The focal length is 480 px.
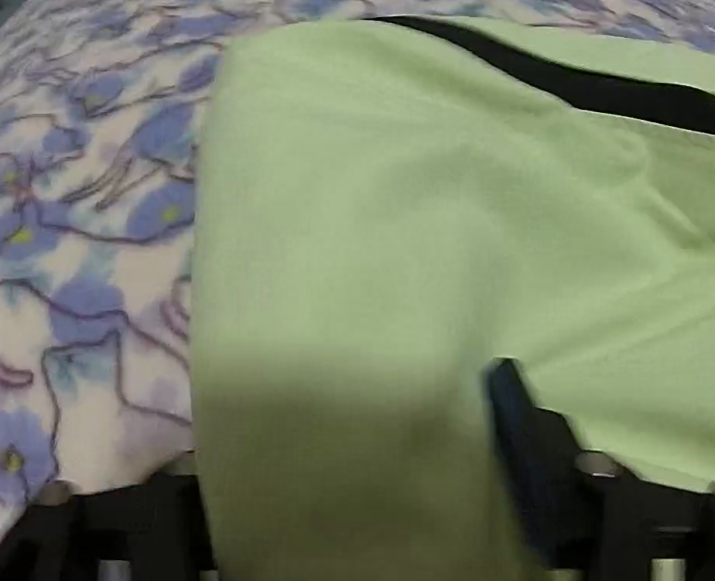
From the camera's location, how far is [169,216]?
0.667 feet

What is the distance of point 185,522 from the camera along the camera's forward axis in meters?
0.08

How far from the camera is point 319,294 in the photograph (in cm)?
12.3

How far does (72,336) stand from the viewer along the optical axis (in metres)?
0.17

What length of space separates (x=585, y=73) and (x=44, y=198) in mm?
272

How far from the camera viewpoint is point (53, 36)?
0.33 metres

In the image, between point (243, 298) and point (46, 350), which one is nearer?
point (243, 298)

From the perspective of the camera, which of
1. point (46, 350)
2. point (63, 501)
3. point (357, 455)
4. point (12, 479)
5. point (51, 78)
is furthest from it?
point (51, 78)

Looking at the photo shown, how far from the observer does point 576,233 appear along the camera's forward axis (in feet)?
0.48

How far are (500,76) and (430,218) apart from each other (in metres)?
0.08

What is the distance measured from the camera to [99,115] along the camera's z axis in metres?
0.25

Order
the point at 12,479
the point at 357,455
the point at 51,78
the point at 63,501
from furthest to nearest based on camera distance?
the point at 51,78 → the point at 12,479 → the point at 357,455 → the point at 63,501

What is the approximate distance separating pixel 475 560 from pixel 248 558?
0.167 feet

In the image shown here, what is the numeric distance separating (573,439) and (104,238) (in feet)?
0.66

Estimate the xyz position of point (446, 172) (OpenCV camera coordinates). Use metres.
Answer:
(0.028, -0.038, 0.147)

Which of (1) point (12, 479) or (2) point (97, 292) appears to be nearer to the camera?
(1) point (12, 479)

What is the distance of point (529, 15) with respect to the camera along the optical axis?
29.3cm

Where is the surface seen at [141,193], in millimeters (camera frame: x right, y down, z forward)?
(-105, -46, 212)

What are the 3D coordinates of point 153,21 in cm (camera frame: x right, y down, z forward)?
(-16.9, -21.3, 31.6)

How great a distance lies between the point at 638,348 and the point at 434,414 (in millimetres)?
79

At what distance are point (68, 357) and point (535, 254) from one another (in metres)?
0.18

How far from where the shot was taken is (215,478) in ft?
0.33
